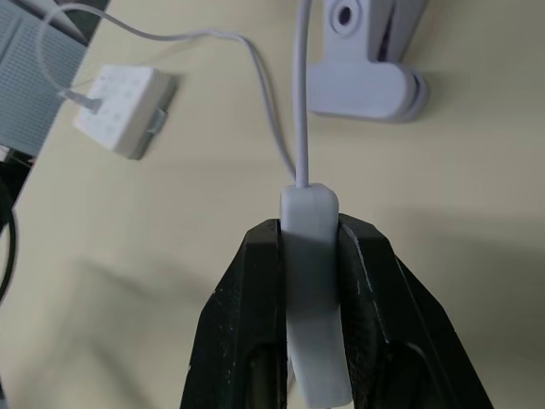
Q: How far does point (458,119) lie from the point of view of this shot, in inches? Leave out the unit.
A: 5.7
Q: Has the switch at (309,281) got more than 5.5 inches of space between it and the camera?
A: no
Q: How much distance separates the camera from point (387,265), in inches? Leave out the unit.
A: 2.7
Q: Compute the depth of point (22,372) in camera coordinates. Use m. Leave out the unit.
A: 0.330
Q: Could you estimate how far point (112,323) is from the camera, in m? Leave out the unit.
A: 0.262
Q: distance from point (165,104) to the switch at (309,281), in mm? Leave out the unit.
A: 276
